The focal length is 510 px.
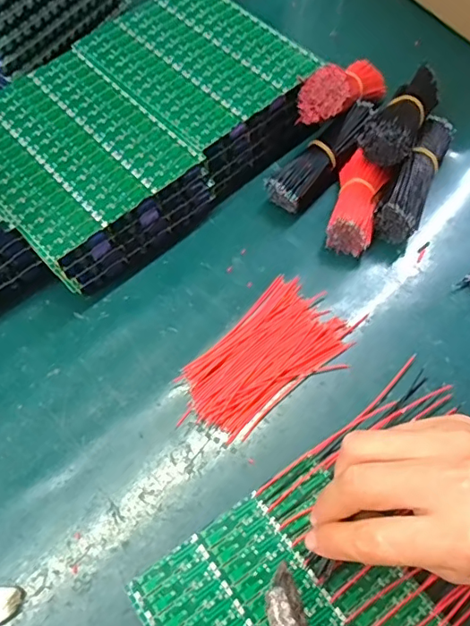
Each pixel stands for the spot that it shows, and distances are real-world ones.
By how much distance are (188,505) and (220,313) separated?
0.424 ft

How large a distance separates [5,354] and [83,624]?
17.3 centimetres

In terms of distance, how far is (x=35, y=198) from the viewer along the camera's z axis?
0.334 m

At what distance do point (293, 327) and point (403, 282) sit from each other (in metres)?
0.089

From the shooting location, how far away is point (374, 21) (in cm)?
52.3

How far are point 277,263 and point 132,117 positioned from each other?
143mm

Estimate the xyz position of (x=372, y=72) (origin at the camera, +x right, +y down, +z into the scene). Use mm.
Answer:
(111, -193, 434)

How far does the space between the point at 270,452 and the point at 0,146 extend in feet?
0.895

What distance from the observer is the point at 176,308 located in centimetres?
35.5

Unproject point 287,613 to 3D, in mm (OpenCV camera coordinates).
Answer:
(22, 127, 210)

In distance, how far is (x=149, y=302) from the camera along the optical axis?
357mm

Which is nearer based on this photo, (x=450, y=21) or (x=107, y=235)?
(x=107, y=235)

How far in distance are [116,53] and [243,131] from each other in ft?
0.392

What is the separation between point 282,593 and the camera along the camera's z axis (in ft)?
0.712

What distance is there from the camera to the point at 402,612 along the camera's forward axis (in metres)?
0.253

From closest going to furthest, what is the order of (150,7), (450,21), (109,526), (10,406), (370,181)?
(109,526)
(10,406)
(370,181)
(150,7)
(450,21)

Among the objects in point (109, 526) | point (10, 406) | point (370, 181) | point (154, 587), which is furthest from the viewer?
point (370, 181)

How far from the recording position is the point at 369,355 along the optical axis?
0.337m

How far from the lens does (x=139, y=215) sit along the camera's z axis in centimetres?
34.0

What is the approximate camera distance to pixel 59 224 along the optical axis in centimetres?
32.4

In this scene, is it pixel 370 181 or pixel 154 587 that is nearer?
pixel 154 587

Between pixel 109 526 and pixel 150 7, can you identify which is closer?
pixel 109 526

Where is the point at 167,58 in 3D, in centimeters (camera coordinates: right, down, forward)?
(-5.1, -19.0, 39.7)
